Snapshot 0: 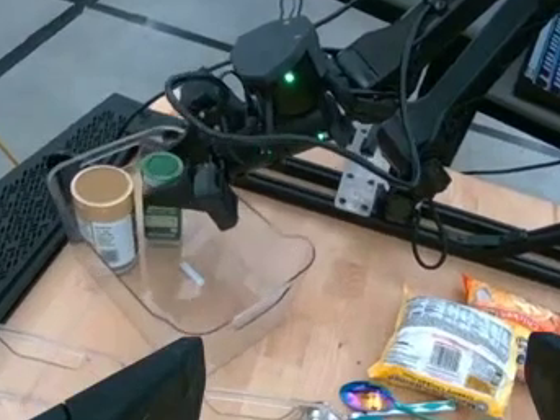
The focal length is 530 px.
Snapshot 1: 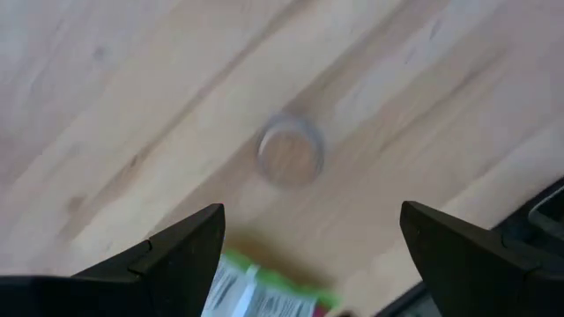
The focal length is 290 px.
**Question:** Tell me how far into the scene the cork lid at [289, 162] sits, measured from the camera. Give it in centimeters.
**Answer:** around 21.0 centimetres

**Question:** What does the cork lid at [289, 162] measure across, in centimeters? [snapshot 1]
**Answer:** around 4.8 centimetres

